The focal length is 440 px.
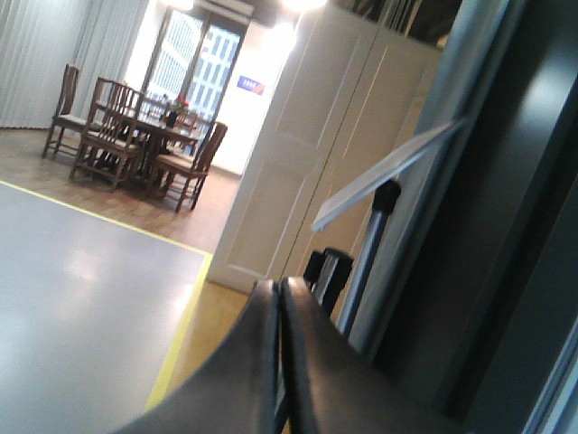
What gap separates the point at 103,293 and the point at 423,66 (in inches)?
79.32

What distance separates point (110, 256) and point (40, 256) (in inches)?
19.17

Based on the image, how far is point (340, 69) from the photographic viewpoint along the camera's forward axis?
7.553 feet

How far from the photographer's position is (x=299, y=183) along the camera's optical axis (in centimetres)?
251.1

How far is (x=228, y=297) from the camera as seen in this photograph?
263.4 centimetres

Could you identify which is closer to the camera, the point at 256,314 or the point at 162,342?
the point at 256,314

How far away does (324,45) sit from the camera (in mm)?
2286

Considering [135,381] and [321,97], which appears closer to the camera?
[135,381]

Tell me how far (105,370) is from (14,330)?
39.7 centimetres

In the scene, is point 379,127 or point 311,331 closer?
point 311,331

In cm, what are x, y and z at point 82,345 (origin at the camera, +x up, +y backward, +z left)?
(-61.3, -184.0, 79.3)

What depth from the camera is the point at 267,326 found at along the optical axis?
8.9cm

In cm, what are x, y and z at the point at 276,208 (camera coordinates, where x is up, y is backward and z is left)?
(-6.8, -257.8, -0.5)

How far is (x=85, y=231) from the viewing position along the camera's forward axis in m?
3.01

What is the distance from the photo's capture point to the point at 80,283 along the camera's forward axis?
232.3 centimetres

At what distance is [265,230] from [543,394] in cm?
230.7

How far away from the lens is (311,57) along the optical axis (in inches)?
90.54

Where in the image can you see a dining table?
(159, 126)

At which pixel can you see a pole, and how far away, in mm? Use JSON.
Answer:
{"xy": [363, 262], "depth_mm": 717}
